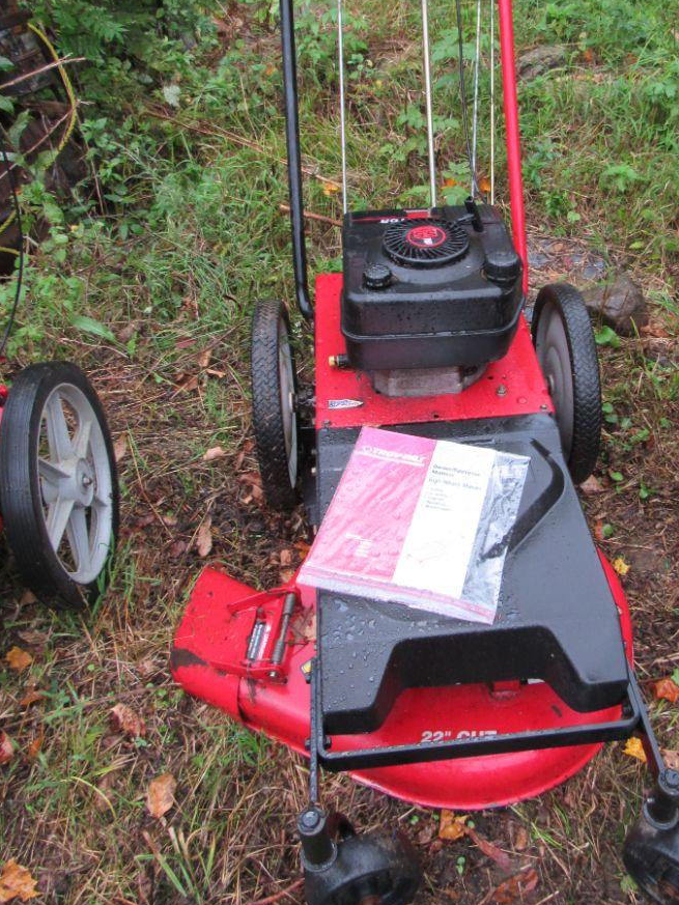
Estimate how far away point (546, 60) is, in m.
3.871
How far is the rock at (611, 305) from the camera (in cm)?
274.4
